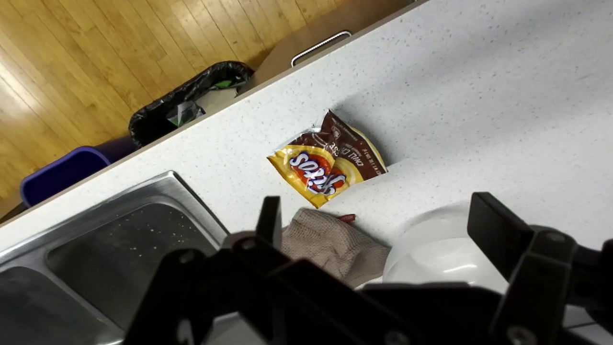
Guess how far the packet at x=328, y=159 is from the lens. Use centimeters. ~45.1 cm
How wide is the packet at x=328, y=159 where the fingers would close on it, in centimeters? ~11.6 cm
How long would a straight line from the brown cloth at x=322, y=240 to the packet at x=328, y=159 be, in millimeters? ~141 mm
